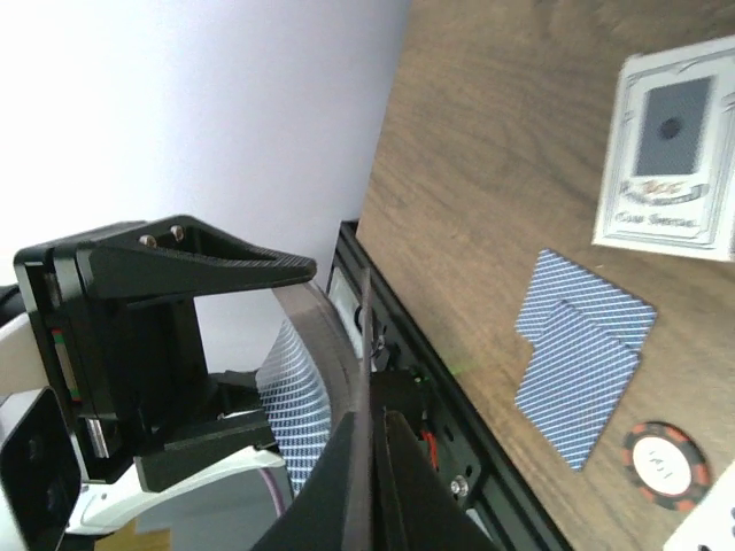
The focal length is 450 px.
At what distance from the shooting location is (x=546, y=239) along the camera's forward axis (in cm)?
29.1

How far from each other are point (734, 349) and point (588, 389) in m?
0.081

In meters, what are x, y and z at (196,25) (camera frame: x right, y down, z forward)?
(-0.177, -0.263, 0.466)

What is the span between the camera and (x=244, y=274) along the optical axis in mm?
164

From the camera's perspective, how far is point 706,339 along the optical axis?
0.660 feet

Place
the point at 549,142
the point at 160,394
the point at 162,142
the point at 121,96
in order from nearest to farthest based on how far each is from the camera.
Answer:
the point at 160,394
the point at 549,142
the point at 121,96
the point at 162,142

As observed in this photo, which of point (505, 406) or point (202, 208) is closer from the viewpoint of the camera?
point (505, 406)

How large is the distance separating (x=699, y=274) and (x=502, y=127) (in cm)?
17.6

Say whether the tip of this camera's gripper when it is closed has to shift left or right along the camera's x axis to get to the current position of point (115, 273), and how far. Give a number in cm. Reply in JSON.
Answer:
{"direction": "left", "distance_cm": 9.1}

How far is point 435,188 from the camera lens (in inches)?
16.44

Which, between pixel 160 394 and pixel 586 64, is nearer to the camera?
pixel 160 394

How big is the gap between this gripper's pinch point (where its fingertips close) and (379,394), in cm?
29.8

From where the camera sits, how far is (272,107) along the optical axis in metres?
0.535

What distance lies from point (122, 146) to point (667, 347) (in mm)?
544

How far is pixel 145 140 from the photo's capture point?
20.06 inches

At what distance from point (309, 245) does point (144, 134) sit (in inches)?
10.01

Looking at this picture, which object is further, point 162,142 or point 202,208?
point 202,208

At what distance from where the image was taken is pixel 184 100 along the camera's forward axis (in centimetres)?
50.0

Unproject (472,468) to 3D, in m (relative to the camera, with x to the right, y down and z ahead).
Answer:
(0.084, 0.152, 0.351)

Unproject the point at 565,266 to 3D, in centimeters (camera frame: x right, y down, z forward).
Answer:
(12.4, -0.5, 27.7)

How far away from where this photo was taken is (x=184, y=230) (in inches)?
7.58

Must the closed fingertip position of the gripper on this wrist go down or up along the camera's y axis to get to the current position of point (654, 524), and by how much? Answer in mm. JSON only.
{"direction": "down", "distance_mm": 90}

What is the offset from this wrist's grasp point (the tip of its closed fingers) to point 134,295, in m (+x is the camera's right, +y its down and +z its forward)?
(-0.085, -0.027, 0.066)

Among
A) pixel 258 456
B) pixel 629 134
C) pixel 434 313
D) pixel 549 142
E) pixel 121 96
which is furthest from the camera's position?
pixel 121 96

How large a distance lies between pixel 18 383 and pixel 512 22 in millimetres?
360

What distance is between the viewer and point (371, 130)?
0.590m

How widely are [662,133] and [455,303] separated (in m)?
0.212
